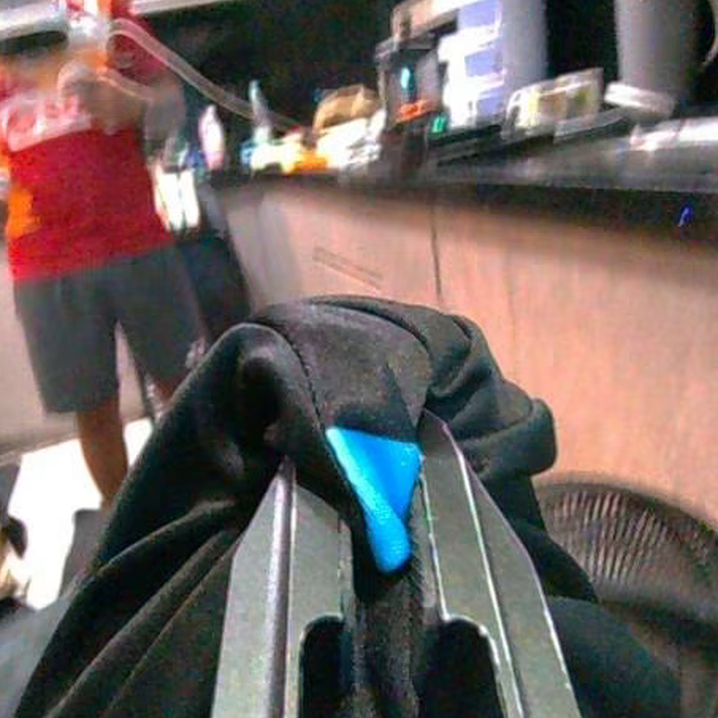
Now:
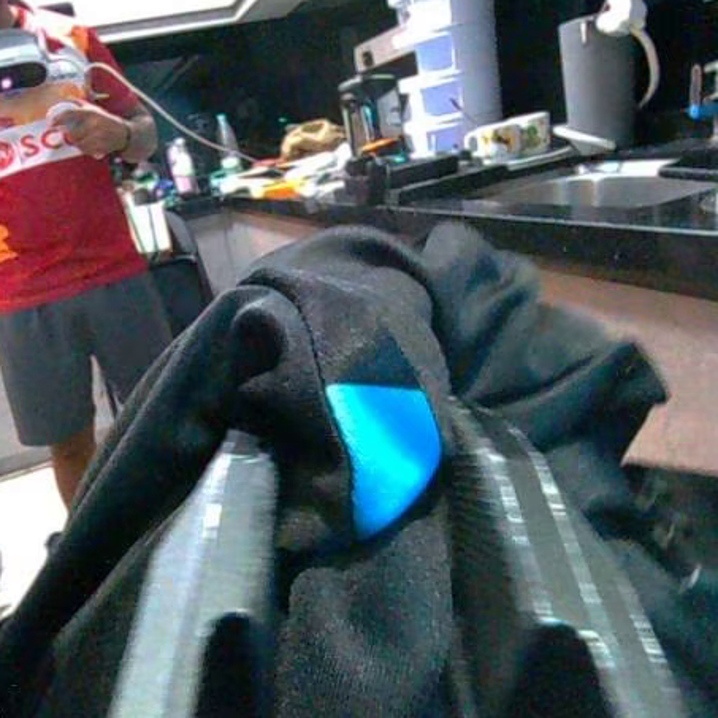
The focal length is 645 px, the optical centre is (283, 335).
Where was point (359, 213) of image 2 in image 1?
[393, 185]
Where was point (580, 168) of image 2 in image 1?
[634, 130]
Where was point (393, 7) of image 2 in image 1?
out of view
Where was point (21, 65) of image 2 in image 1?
[41, 31]
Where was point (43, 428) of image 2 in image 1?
[68, 400]
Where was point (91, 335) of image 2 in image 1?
[115, 309]
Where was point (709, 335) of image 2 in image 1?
out of view
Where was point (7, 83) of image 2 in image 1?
[28, 47]
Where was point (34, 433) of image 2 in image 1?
[58, 404]
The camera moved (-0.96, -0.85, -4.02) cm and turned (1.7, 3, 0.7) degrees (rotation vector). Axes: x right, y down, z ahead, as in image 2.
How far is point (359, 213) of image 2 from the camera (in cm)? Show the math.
Same point in image 1: (393, 185)
Lens distortion: small
Without the rotation = (393, 185) rotated by (-1.7, -3, -0.7) degrees = (356, 205)
Parallax in y = 205 - 213 = -8 px, too small to triangulate
Estimated depth ≈ 112.5 cm
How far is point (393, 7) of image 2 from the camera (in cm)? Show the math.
Same point in image 1: out of view, so can't triangulate
Estimated depth ≈ 134.1 cm
